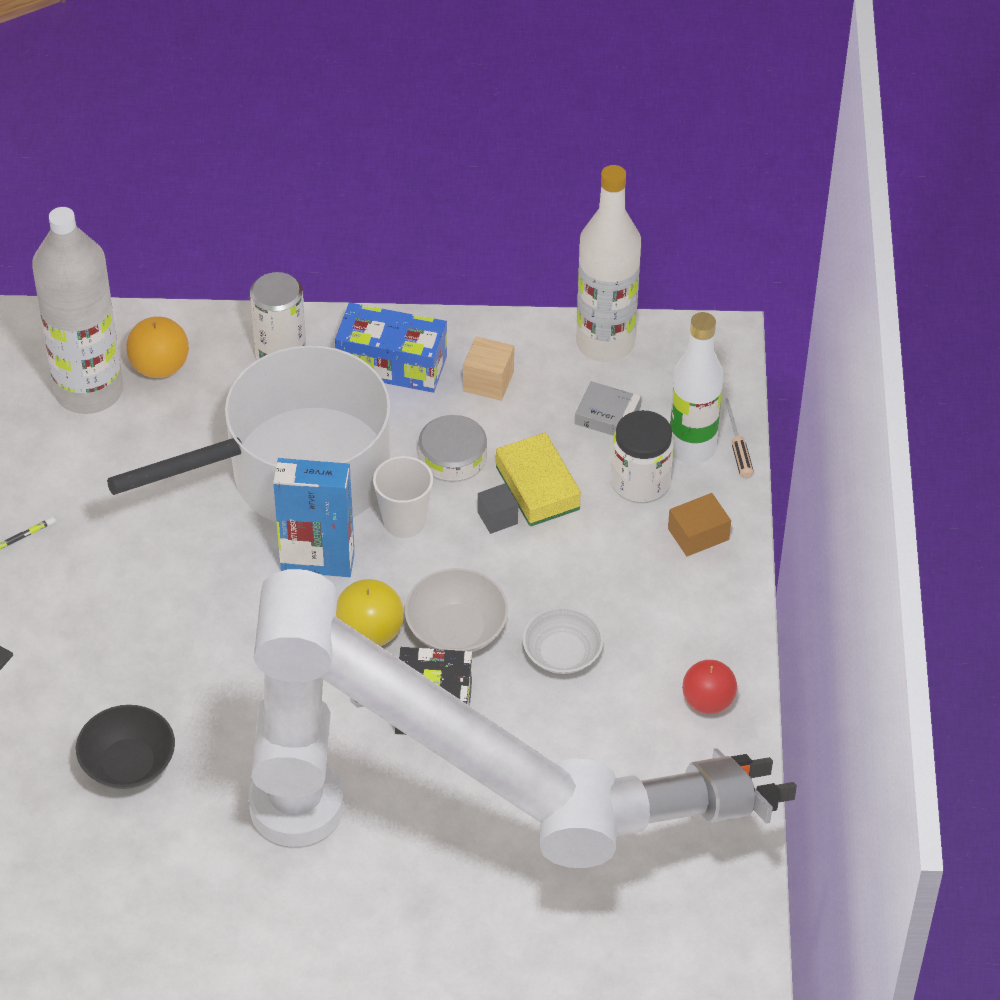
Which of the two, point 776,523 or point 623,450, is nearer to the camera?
point 623,450

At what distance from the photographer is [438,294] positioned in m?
4.82

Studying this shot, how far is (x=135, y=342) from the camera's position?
371.9 cm

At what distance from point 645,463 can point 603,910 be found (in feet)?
1.92

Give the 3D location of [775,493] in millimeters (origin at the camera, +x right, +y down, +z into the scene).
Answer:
(426, -10, 4565)

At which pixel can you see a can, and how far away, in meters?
(453, 447), 3.650 meters

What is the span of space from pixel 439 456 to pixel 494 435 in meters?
0.10

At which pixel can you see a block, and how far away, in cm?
(699, 524), 357.2 cm

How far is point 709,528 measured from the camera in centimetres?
356.8

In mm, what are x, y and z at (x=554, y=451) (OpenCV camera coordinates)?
(67, -60, 3646)

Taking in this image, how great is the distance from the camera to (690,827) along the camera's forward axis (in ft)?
10.98

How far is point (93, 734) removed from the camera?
339.8 cm

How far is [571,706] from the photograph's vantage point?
3.45m

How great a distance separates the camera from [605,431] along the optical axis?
3708mm

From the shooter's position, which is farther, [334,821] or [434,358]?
[434,358]

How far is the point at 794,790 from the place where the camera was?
127.90 inches

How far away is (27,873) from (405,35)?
2.30m

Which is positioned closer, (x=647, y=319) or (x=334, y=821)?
(x=334, y=821)

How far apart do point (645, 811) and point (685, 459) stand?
0.64m
